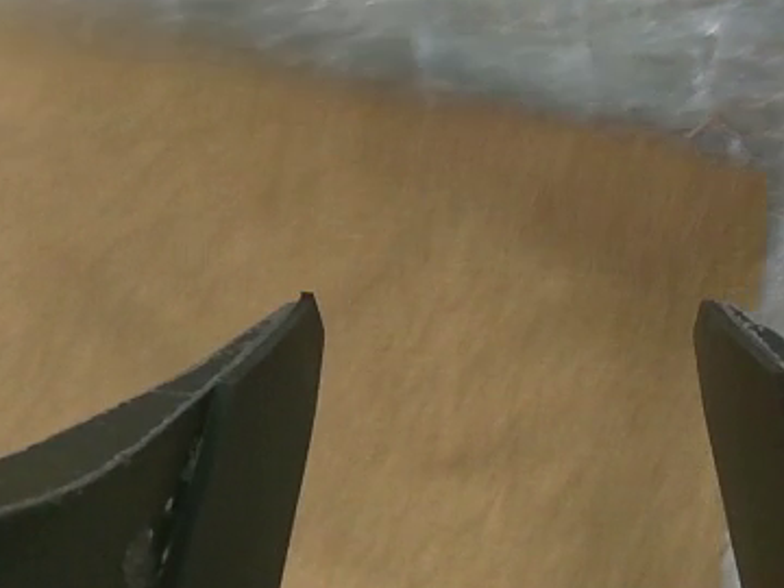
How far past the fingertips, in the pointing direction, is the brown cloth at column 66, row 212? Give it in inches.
3.8 inches

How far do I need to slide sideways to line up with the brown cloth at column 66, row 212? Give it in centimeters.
left 14.3 centimeters

